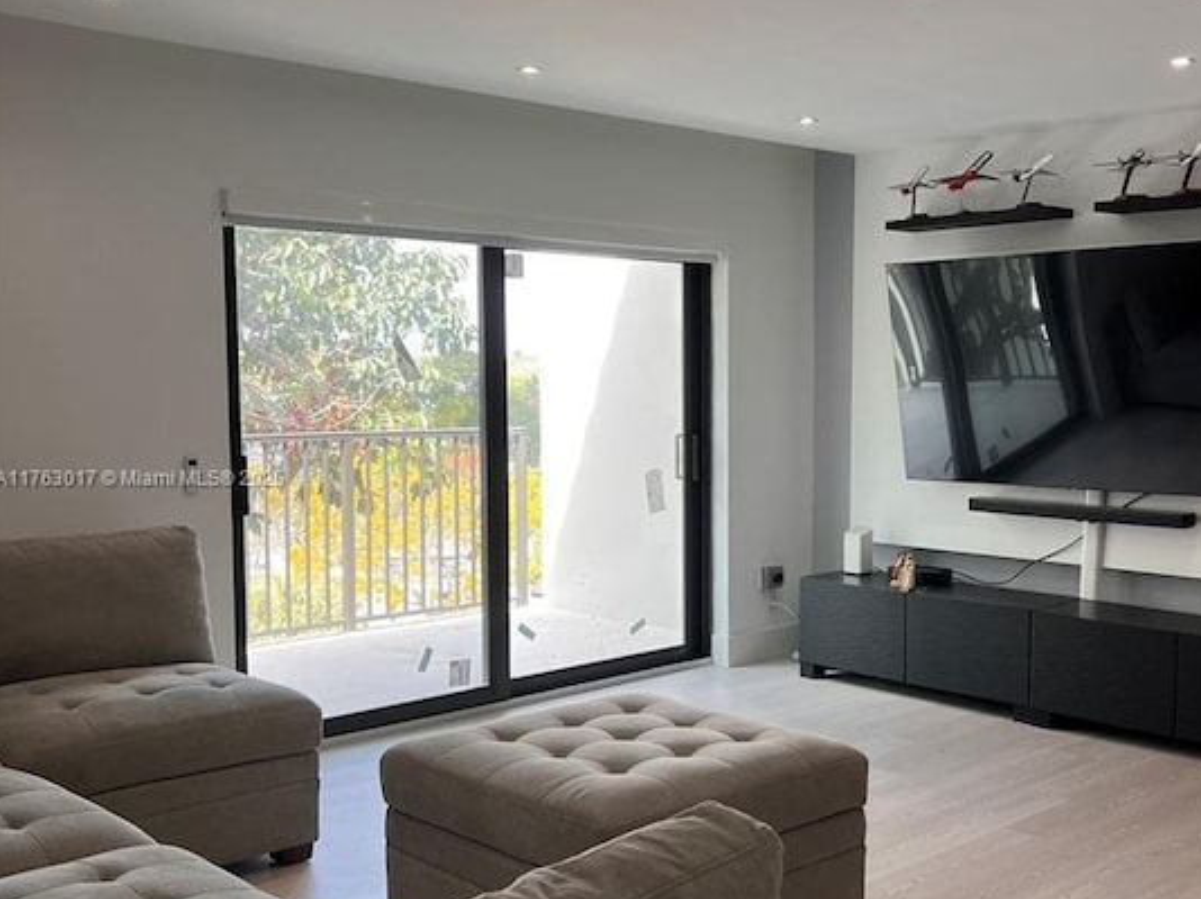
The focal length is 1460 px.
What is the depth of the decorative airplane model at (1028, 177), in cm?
578.9
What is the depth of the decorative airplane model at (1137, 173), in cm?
547.3
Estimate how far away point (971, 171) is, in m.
5.957
